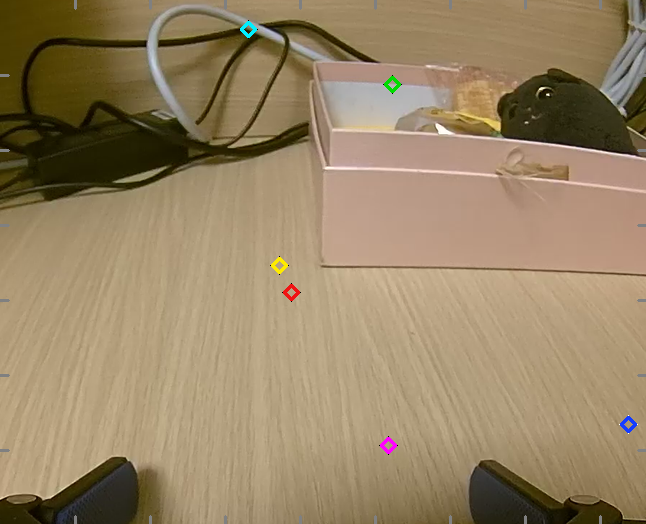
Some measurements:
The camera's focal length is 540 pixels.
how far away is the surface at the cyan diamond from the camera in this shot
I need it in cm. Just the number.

38.0

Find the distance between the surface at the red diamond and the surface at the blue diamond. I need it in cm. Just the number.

15.1

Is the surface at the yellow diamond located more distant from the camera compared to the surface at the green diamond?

no

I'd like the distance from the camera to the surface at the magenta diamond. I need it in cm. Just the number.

16.4

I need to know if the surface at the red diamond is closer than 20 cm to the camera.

no

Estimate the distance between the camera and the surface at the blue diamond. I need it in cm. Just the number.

17.1

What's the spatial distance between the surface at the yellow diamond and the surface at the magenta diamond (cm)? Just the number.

11.7

